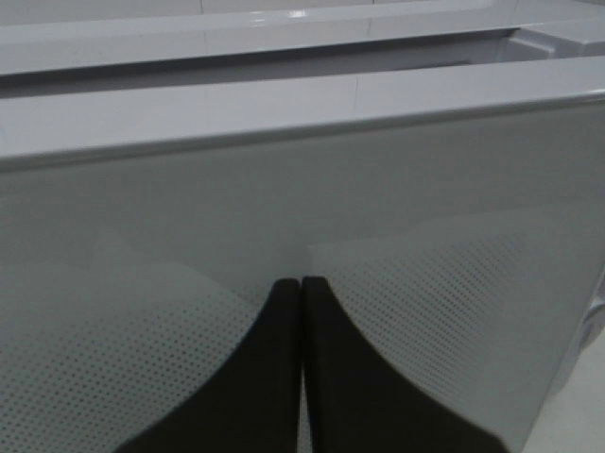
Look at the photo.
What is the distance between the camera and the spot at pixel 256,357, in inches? 3.2
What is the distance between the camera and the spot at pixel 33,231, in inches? 3.8
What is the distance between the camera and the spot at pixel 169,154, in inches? 3.9
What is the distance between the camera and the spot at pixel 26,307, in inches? 4.1
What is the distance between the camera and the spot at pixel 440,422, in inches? 2.4
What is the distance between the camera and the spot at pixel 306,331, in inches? 3.9
